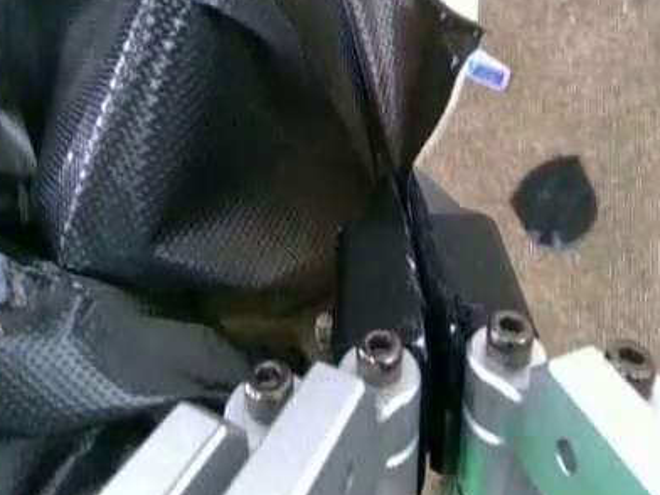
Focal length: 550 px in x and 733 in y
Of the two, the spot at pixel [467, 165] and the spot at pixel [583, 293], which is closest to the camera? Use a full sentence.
Checking the spot at pixel [467, 165] against the spot at pixel [583, 293], the one with less depth is the spot at pixel [583, 293].
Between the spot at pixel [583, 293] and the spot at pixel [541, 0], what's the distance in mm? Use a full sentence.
The Euclidean distance from the spot at pixel [583, 293] to the spot at pixel [541, 0] measures 226 mm.
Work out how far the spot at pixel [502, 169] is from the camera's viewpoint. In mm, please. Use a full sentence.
The z-distance from the camera to the spot at pixel [502, 169] is 489 mm.
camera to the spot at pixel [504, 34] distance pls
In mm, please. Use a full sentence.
The z-distance from the camera to the spot at pixel [504, 34] is 525 mm.
